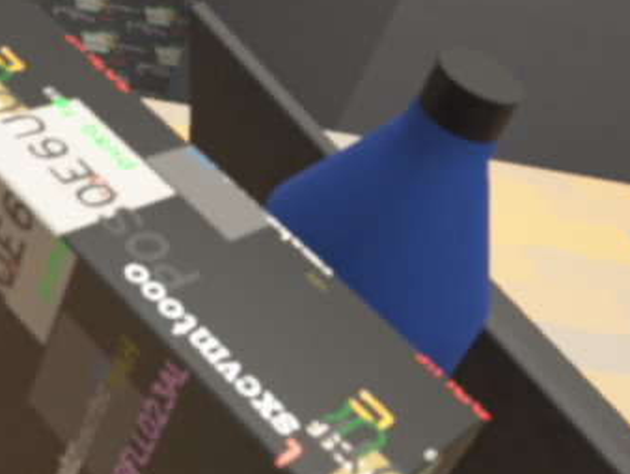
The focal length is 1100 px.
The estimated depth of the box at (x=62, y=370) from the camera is 25.5 cm.
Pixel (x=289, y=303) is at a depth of 25.6 cm.
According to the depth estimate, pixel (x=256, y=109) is 53.5 cm from the camera.
